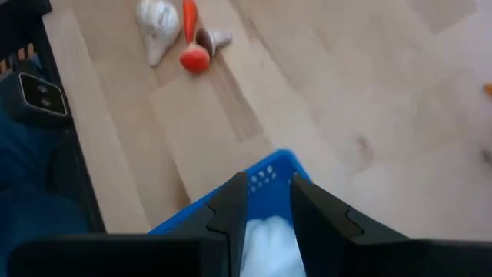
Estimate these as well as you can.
<question>how far from the blue basket at 265,173 are the gripper tips right now
In cm, please. Answer in JSON.</question>
<answer>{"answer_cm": 8.1}</answer>
